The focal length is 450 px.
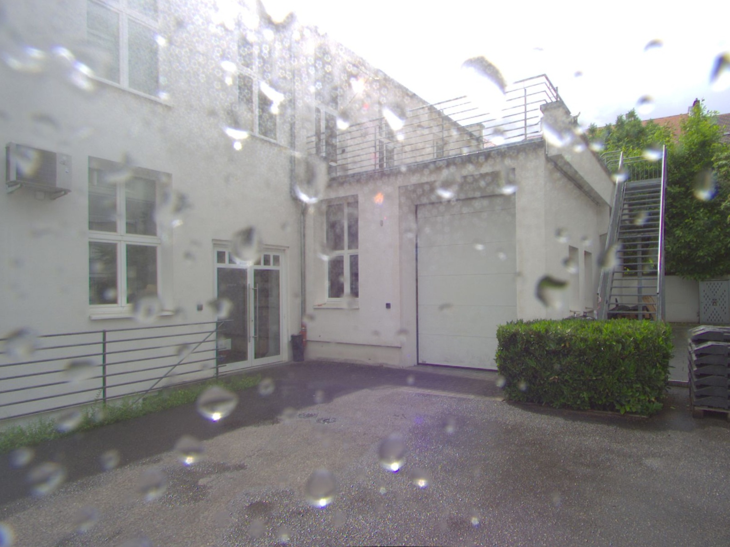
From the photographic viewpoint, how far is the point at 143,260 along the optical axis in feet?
33.2

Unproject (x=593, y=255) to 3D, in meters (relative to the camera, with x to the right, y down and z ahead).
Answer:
(5.88, -0.46, 11.20)

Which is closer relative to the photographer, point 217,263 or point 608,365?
point 608,365

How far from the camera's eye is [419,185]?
908 cm

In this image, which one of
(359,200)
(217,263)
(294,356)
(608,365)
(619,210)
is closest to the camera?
(608,365)

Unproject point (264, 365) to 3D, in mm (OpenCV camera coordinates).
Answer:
(-2204, 1947, 9977)

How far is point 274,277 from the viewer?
37.3 ft

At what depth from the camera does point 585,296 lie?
33.6 feet

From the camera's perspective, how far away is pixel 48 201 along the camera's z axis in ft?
22.4

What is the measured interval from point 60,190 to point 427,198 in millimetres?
6373

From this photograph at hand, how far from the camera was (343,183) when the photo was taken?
1015 cm

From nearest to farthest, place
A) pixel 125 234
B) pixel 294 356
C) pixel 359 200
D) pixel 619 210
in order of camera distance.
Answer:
pixel 125 234 → pixel 359 200 → pixel 294 356 → pixel 619 210

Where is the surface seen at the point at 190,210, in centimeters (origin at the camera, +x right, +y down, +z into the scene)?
(-325, -114, 862)

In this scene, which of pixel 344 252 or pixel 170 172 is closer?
pixel 170 172

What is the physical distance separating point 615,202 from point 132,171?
11.7 m

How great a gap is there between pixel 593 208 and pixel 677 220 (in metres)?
6.64

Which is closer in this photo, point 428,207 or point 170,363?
point 170,363

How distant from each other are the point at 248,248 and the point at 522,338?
6.26m

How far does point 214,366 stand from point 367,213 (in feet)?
14.2

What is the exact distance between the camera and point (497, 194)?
28.2 feet

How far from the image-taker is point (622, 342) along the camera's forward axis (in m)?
5.12

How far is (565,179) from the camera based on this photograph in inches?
343

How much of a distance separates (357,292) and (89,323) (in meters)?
5.09
